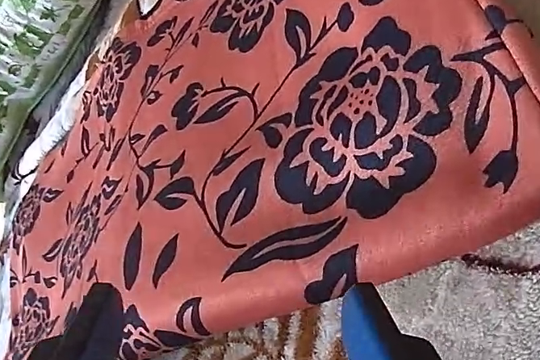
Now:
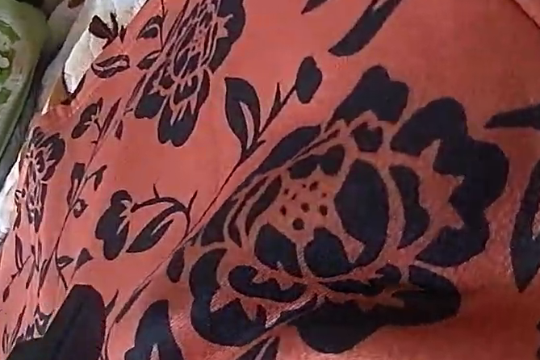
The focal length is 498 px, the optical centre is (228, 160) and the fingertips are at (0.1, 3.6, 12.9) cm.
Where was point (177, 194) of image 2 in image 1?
[242, 84]
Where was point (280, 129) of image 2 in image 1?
[326, 47]
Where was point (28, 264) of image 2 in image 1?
[96, 148]
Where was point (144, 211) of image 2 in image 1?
[212, 96]
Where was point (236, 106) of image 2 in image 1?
[293, 29]
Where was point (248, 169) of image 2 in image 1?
[306, 72]
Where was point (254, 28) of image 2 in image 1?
out of view
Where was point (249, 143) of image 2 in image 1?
[303, 54]
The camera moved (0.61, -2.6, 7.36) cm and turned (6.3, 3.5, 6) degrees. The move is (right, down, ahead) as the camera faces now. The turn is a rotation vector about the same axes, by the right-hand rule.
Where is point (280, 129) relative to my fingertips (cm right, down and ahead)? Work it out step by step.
Match in image 1: (326, 47)
Lens distortion: too large to triangulate
Depth by eye ≈ 13.2 cm
Right of the camera = (x - centre x) × depth / focal length = (280 - 228) × 13.2 / 498 = 1.4 cm
Down from the camera = (y - centre y) × depth / focal length = (129 - 160) × 13.2 / 498 = -0.8 cm
From the fingertips = (right, down, depth) - fingertips = (1.4, -0.8, 13.2) - (0.1, 3.6, 12.9) = (1.3, -4.4, 0.3) cm
Would the fingertips close on that exact spot? no
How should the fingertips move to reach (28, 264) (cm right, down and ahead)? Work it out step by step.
Match in image 1: (96, 148)
Lens distortion: too large to triangulate
Depth by eye ≈ 29.1 cm
Right of the camera ≈ -12.6 cm
Down from the camera ≈ 6.5 cm
From the fingertips = (right, down, depth) - fingertips = (-12.6, 6.5, 29.1) - (0.1, 3.6, 12.9) = (-12.7, 2.9, 16.2) cm
Would the fingertips close on that exact spot? no
